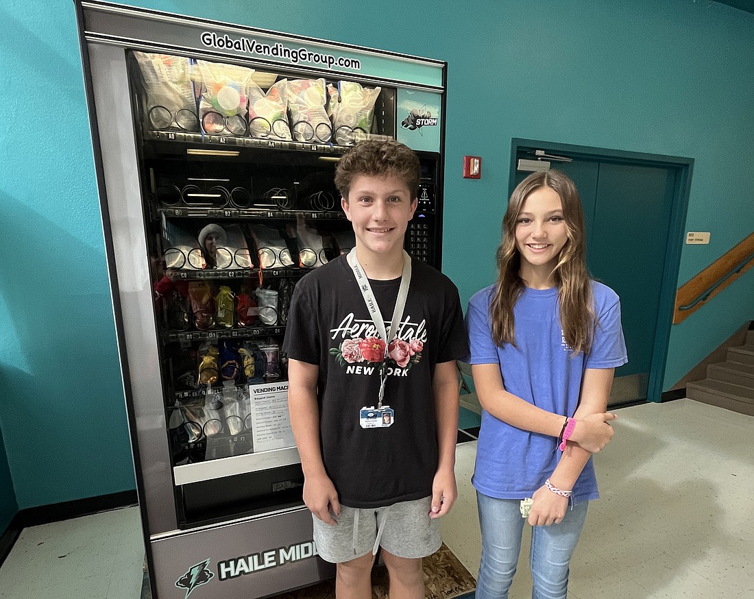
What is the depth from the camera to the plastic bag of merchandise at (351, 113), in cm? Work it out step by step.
Opposite edges: (347, 81), (347, 146)
Physical size parallel to the image plane ≈ 22.5 cm
Size in pixels = 146 - 81 = 65 px
Focal length ≈ 410 px
Depth = focal length * physical size / size in pixels = 410 * 22.5 / 65 = 141.9 cm
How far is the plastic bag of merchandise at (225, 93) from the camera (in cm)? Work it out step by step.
Opposite edges: (225, 64), (225, 135)
Physical size parallel to the image plane ≈ 22.7 cm
Size in pixels = 135 - 64 = 71 px
Depth = focal length * physical size / size in pixels = 410 * 22.7 / 71 = 131.1 cm
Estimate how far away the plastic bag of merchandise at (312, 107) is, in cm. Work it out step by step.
Opposite edges: (303, 79), (312, 143)
Physical size parallel to the image plane ≈ 22.1 cm
Size in pixels = sqrt((312 - 303)^2 + (143 - 79)^2) = 65 px
Depth = focal length * physical size / size in pixels = 410 * 22.1 / 65 = 139.4 cm
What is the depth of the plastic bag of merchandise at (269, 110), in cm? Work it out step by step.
Opposite edges: (283, 79), (283, 140)
Physical size parallel to the image plane ≈ 20.8 cm
Size in pixels = 140 - 79 = 61 px
Depth = focal length * physical size / size in pixels = 410 * 20.8 / 61 = 139.8 cm
